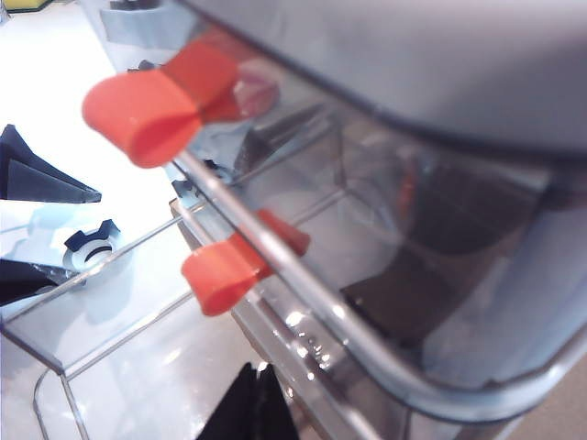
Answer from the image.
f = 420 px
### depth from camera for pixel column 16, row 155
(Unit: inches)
Approx. 12.5 inches

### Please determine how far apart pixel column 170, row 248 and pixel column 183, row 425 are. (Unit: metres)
Approx. 0.137 metres

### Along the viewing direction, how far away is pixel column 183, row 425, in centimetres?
Approx. 24.3 centimetres

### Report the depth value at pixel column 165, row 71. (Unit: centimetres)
Approx. 7.2 centimetres

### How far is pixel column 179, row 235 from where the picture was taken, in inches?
Approx. 13.5 inches

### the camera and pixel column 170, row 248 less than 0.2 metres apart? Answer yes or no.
No

